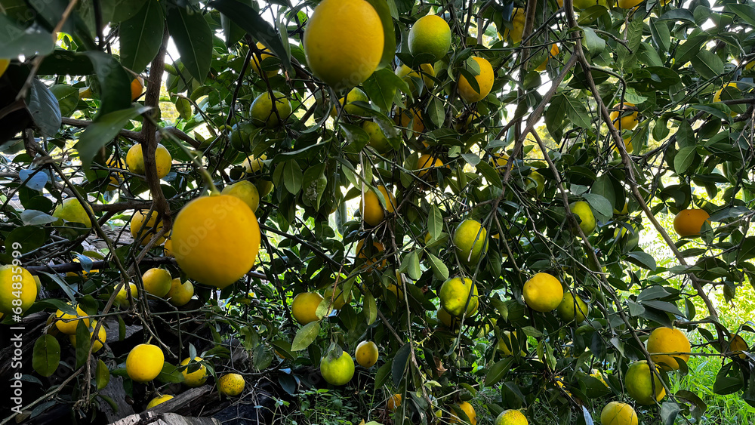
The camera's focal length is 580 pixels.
Not the pixel distance, the real one: how far is the ripe yellow lemon seen at 216,239 from the green leaf seen at 192,40?
About 25 centimeters
Not the pixel distance, the real one: how far is the spot at 349,68 from the spot at 18,72?
About 27 centimeters
Not the pixel distance, the real one: how far is the spot at 381,84 from the spot at 214,240?
About 30 centimeters
Check whether the distance from the camera to the spot at 381,84 is below 80 centimeters. True or false?
True
